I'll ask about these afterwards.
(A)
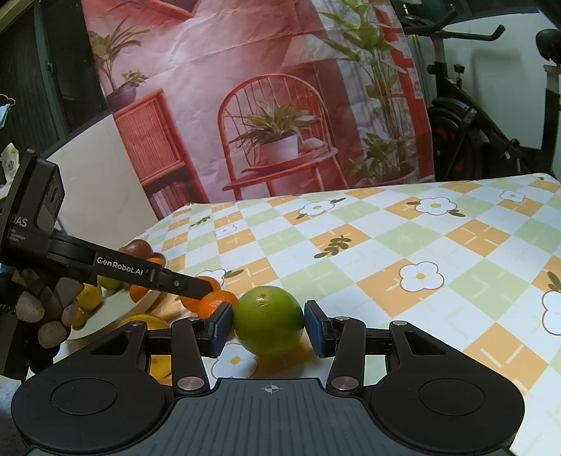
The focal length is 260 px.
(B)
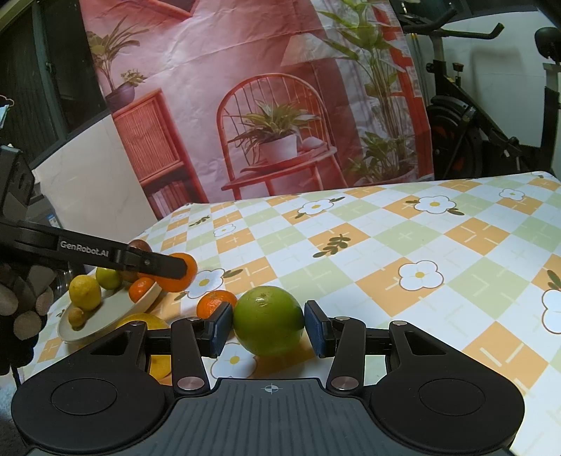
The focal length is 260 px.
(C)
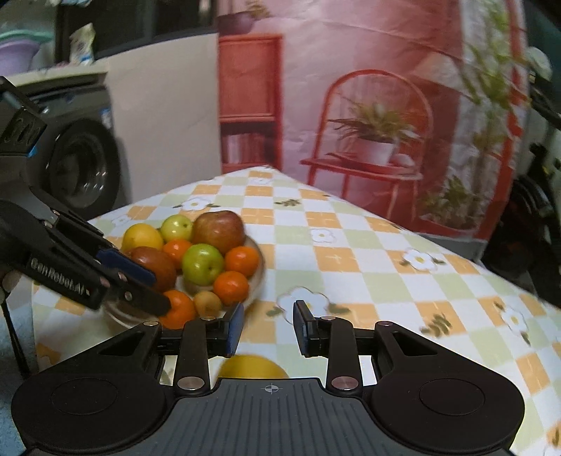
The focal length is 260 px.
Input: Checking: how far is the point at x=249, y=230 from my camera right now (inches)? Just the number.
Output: 15.7
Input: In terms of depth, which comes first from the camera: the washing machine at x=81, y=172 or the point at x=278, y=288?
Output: point at x=278, y=288
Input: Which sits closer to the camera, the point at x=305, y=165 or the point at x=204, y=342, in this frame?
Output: point at x=204, y=342
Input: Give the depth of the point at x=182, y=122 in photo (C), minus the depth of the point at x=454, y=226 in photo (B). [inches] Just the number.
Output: 33.4
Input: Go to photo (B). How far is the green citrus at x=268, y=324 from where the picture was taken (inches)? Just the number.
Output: 5.1
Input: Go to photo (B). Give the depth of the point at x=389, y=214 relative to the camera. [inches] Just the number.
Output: 11.8
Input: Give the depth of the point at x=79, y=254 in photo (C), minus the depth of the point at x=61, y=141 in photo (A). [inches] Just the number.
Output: -35.4
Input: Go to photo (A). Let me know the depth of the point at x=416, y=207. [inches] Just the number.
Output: 11.5
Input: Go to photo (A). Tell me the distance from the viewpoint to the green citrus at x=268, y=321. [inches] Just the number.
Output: 5.1
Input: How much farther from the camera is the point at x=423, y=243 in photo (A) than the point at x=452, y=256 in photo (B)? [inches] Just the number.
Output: 1.4
